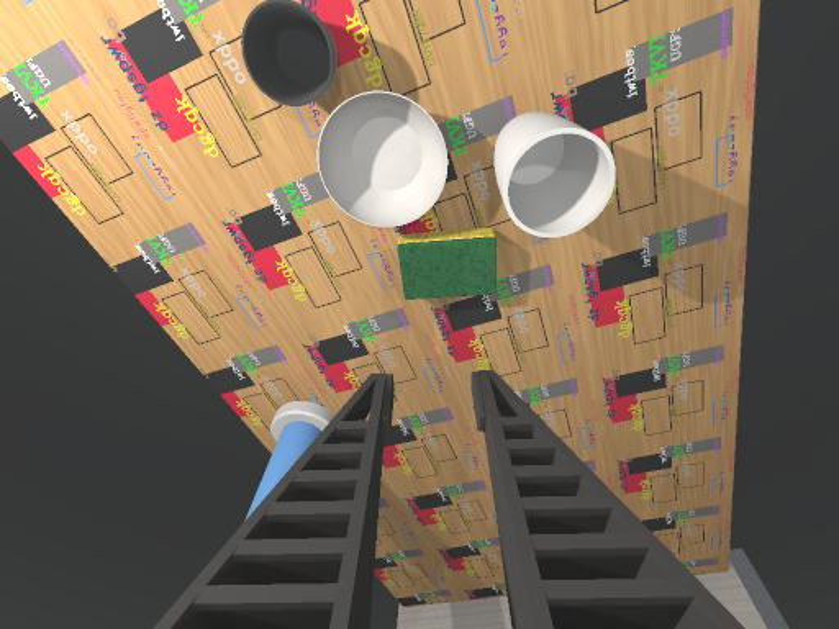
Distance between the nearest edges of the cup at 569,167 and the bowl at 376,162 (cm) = 3.8
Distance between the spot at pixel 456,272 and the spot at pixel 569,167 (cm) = 13.4
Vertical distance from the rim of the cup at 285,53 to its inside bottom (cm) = 4.6
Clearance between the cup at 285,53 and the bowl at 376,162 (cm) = 1.3
